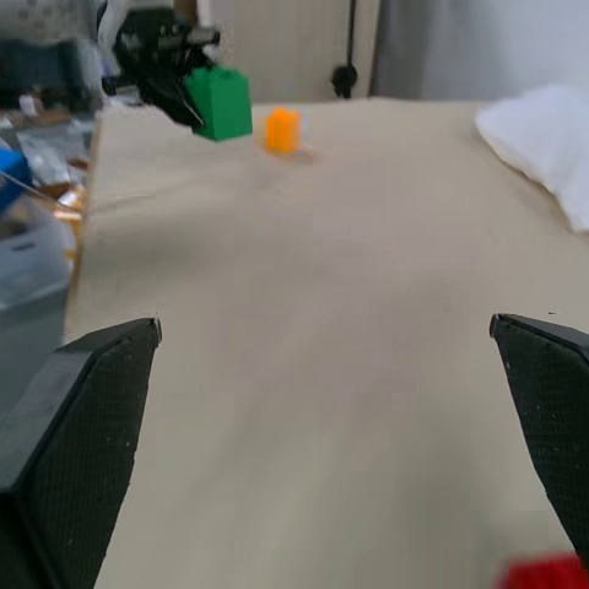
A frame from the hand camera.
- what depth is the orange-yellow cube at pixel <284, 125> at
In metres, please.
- 0.526 m
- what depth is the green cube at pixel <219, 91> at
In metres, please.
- 0.344 m
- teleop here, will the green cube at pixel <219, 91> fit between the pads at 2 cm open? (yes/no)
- no
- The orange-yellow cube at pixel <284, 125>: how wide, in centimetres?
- 3.8 cm
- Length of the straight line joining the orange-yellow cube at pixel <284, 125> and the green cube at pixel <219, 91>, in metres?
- 0.190 m
